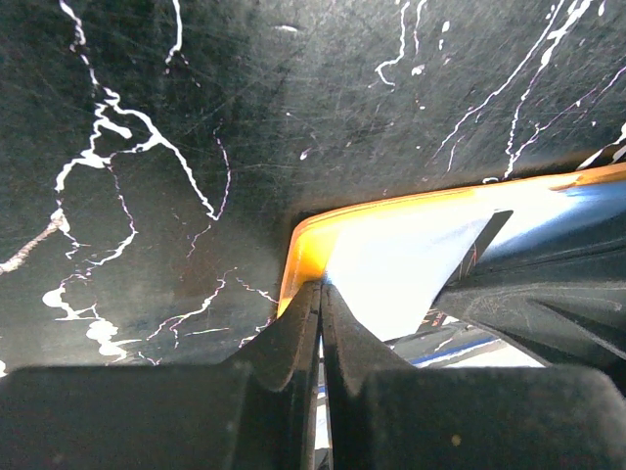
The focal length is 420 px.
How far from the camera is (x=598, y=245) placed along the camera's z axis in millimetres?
149

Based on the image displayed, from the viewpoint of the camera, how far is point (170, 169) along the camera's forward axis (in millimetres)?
85

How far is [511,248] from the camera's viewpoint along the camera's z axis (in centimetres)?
16.3

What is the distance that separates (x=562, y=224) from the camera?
0.159 metres

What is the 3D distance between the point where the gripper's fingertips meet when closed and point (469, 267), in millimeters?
63

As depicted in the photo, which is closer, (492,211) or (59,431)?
(59,431)

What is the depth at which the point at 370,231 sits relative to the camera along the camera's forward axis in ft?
0.410

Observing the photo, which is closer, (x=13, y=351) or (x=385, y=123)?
(x=385, y=123)

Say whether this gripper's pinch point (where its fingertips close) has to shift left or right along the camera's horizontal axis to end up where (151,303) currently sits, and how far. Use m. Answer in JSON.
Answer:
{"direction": "left", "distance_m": 0.050}

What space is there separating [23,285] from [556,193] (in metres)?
0.159

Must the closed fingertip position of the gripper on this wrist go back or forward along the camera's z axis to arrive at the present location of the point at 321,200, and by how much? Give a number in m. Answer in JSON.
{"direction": "back", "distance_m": 0.039}

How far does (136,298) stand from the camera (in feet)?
0.399

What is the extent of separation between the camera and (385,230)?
127 millimetres

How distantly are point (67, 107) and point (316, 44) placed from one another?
0.041 meters

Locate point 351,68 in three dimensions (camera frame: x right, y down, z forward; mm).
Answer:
(7, -31, 78)

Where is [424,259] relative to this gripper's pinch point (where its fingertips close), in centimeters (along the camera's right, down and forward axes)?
(3.8, -1.0, 0.2)

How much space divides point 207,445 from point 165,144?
0.202 ft

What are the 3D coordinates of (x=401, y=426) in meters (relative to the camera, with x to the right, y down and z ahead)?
(0.006, 0.014, 0.030)

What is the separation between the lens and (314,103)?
0.082 meters

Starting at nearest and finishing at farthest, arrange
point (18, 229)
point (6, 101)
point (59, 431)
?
point (59, 431)
point (6, 101)
point (18, 229)

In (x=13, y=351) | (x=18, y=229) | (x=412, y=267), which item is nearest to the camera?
(x=18, y=229)

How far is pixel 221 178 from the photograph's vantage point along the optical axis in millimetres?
92

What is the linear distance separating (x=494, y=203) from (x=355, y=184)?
2.12 inches

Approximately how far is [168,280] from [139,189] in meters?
0.040

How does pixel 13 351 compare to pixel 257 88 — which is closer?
pixel 257 88

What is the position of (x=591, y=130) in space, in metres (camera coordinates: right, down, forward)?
(0.085, -0.032, 0.126)

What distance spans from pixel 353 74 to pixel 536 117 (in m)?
0.060
